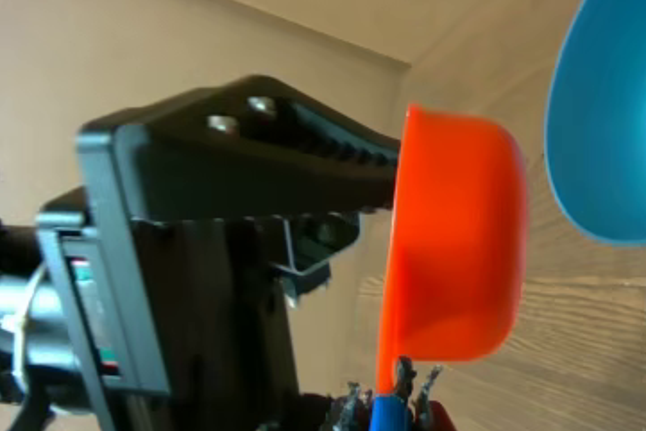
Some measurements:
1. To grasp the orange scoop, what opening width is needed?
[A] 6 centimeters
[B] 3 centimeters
B
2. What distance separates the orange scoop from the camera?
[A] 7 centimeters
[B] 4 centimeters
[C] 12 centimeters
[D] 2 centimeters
C
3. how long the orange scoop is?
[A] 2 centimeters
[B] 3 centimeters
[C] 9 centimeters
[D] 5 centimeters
D
